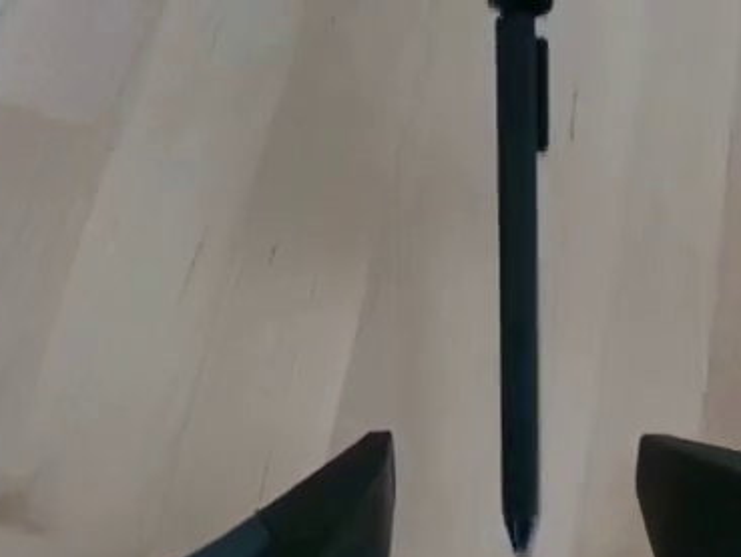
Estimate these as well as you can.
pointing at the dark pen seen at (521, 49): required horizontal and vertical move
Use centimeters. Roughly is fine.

right: 1 cm / up: 7 cm

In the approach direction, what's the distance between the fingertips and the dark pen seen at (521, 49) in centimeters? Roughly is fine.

about 9 cm

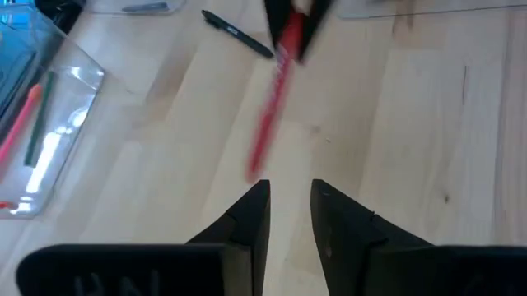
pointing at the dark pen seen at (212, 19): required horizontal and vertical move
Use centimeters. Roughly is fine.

left: 8 cm / up: 10 cm

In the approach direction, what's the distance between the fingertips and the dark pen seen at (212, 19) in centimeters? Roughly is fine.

about 29 cm

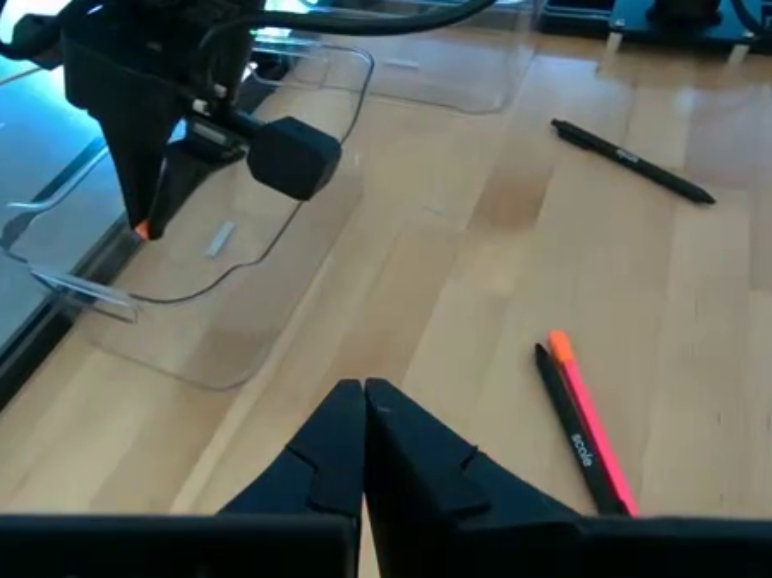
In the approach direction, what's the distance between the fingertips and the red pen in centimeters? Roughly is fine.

about 23 cm

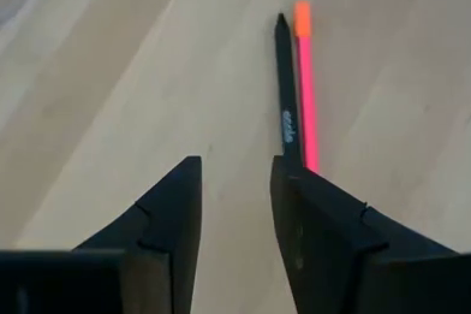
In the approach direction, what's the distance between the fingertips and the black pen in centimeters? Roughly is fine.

about 15 cm

